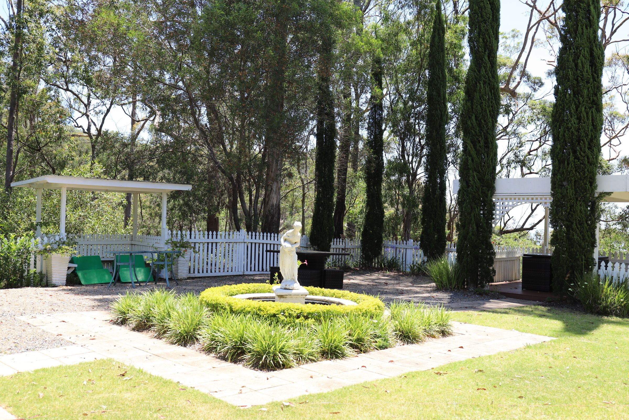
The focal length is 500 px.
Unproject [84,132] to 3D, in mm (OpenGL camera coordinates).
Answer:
(-10728, 3617, -23516)

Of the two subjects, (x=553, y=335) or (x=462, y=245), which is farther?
(x=462, y=245)

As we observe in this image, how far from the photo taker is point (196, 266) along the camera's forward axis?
14430mm

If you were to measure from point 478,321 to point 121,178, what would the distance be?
17.8 meters

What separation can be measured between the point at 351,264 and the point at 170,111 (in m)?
8.58

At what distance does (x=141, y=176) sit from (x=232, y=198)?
12.3 ft

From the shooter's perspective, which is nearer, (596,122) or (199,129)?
(596,122)

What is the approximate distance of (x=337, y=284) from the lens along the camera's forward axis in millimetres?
12266

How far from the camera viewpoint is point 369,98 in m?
20.1

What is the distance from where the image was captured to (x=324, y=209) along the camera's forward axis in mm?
18438

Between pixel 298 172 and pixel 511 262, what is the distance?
27.8 ft

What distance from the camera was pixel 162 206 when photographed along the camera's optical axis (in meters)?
14.3

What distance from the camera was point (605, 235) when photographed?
23719 mm

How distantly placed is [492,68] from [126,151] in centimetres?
1484

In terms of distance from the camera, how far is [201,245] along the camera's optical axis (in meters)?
14.4

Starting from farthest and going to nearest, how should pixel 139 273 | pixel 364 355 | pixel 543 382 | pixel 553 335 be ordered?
pixel 139 273
pixel 553 335
pixel 364 355
pixel 543 382

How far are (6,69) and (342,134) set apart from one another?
1298 cm

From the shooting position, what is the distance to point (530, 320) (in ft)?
29.5

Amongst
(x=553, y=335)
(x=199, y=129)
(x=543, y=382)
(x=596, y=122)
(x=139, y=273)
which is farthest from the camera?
(x=199, y=129)

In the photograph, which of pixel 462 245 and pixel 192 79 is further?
pixel 192 79

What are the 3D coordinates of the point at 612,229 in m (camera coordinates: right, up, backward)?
(13.84, -0.91, -23.39)

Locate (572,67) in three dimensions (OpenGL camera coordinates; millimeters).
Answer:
(5803, 3201, -11336)

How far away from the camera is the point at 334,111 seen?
682 inches
